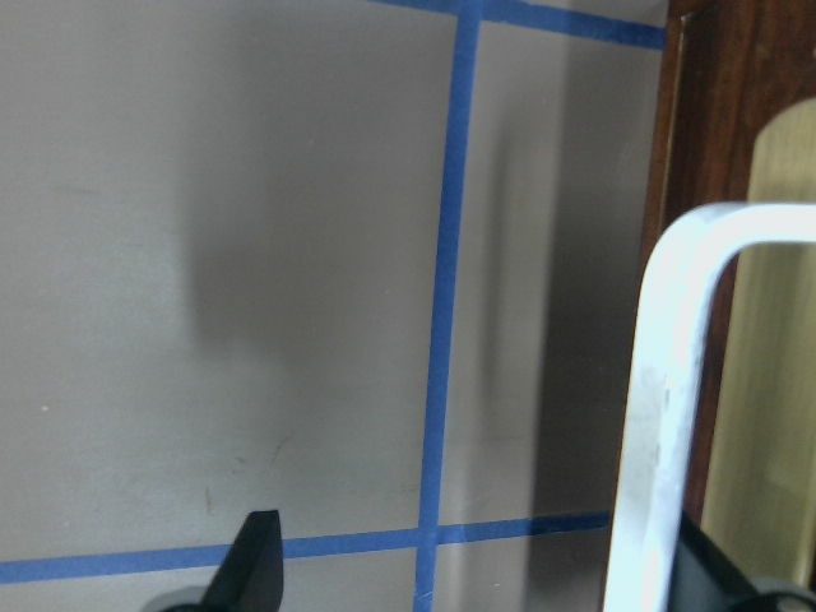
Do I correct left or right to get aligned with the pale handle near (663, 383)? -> right
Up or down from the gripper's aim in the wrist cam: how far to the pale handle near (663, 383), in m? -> 0.044 m up
